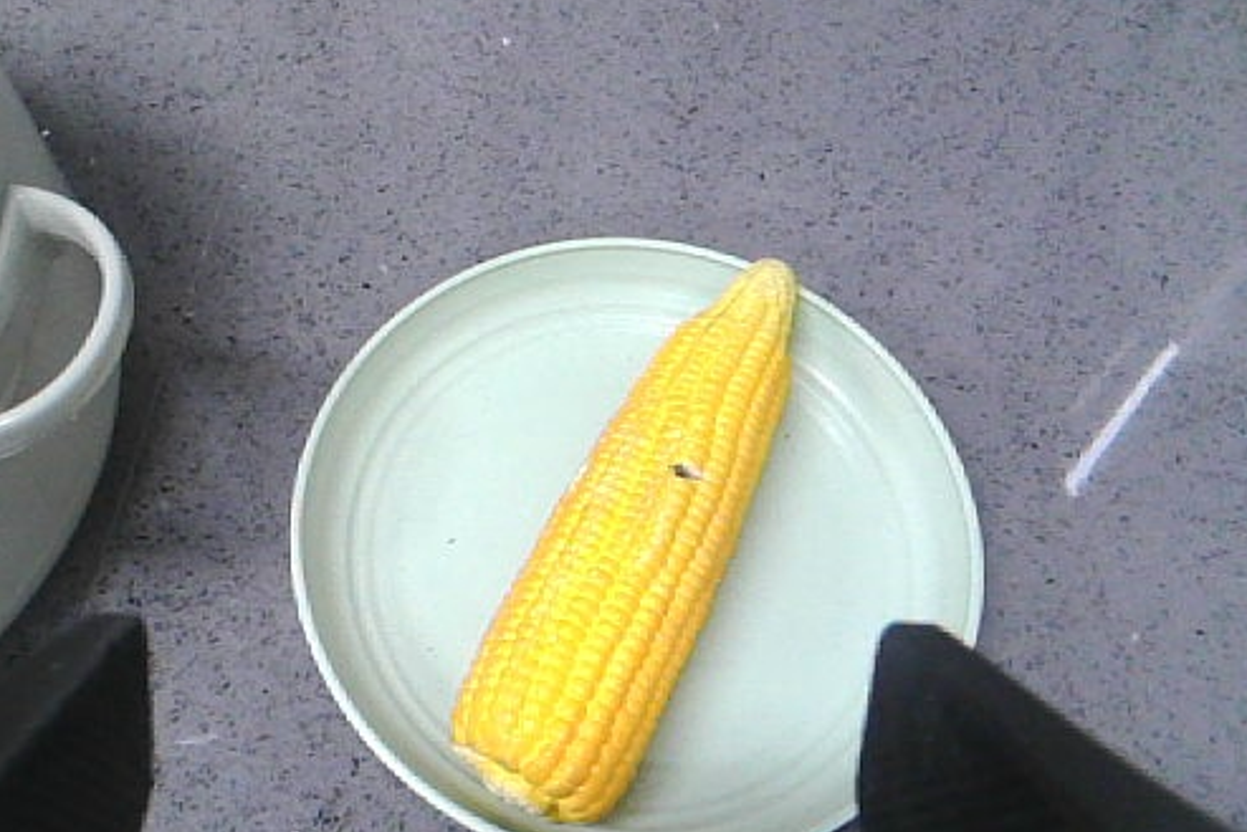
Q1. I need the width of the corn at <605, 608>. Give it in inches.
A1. 1.9

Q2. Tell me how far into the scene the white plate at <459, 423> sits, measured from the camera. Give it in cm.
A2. 39.4

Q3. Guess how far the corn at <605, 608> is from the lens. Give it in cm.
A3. 32.1

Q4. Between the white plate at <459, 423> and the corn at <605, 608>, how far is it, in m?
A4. 0.095

